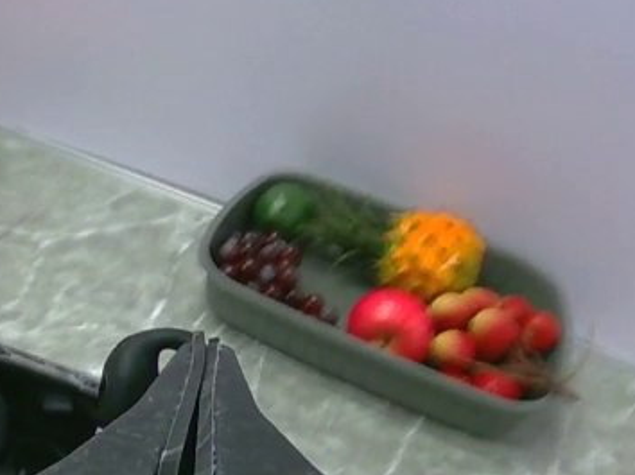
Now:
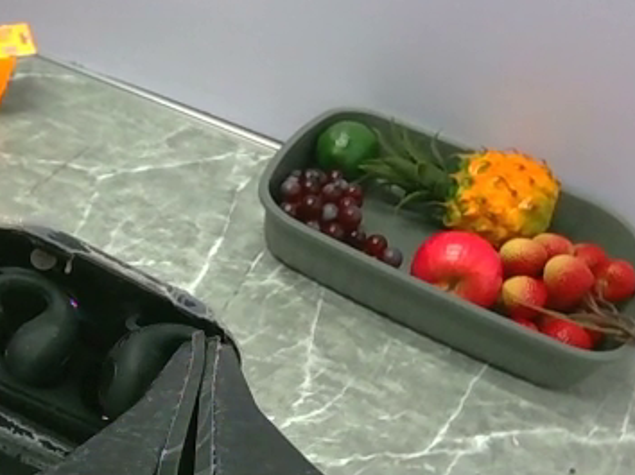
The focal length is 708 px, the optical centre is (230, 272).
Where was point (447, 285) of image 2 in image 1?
[382, 341]
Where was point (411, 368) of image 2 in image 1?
[351, 423]
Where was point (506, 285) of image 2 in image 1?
[438, 339]
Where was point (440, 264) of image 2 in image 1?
[374, 321]
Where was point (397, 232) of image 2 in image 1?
[334, 290]
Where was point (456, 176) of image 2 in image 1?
[389, 234]
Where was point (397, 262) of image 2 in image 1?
[334, 320]
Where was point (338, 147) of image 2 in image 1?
[275, 209]
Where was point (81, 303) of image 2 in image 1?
[8, 398]
